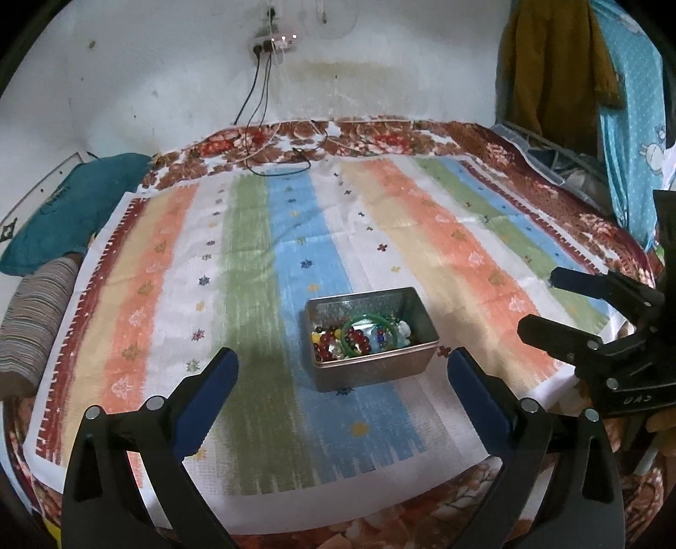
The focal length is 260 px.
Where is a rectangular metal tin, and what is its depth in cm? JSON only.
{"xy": [416, 312], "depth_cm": 32.2}
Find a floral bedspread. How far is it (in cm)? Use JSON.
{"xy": [380, 134], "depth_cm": 92.0}
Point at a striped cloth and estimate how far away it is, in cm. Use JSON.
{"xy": [261, 262], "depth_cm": 45.0}
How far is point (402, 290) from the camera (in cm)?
33.0
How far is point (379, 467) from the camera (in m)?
0.21
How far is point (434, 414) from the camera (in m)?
0.26
